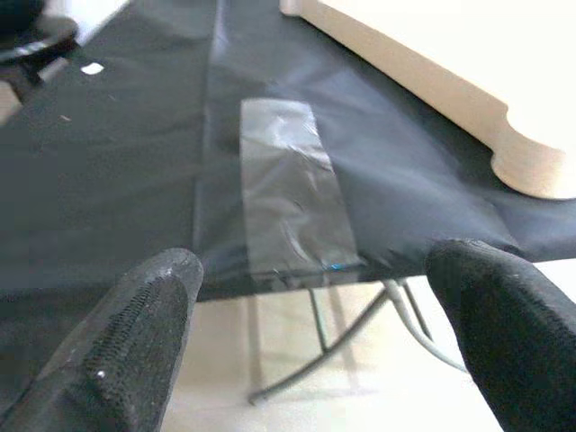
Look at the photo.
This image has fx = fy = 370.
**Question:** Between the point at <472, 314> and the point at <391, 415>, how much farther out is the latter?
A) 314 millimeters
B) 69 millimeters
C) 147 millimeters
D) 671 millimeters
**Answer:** D) 671 millimeters

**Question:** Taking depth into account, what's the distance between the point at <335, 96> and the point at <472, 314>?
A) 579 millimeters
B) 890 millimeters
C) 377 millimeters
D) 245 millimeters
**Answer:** D) 245 millimeters

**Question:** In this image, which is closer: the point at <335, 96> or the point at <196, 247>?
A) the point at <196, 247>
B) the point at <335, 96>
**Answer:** A) the point at <196, 247>

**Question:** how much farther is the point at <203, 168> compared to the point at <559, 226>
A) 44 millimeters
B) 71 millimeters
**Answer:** A) 44 millimeters

